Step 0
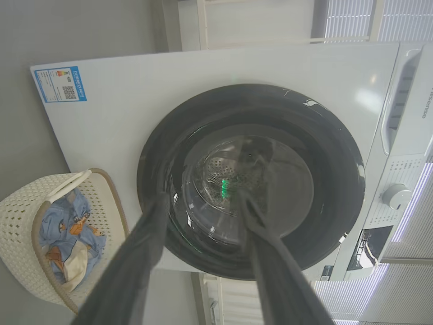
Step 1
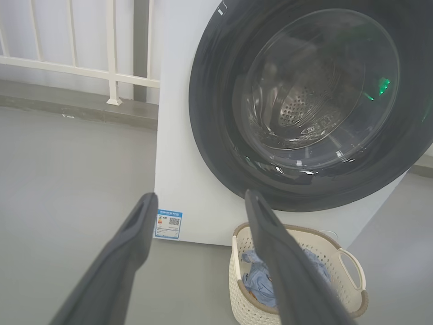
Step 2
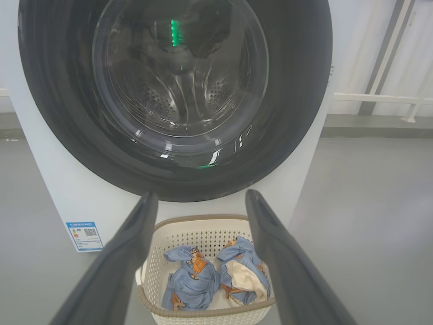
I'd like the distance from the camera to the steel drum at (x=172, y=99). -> Close to 45.1cm.
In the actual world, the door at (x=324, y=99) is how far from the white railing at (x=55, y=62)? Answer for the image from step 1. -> Around 138.5cm, point to point.
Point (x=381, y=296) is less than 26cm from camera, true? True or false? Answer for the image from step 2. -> False.
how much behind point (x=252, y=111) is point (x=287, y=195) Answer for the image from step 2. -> by 12.5cm
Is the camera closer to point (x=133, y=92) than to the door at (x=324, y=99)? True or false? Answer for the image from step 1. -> False.
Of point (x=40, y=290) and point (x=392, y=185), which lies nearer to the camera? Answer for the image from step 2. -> Point (x=40, y=290) is nearer.
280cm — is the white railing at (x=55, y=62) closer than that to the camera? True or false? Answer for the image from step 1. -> True.
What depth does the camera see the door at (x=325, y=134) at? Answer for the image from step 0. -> The door at (x=325, y=134) sits about 40.3cm away.
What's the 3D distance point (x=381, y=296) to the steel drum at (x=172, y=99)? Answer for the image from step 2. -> My estimate is 69.2cm.
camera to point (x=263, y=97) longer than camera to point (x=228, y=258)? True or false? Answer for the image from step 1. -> False.
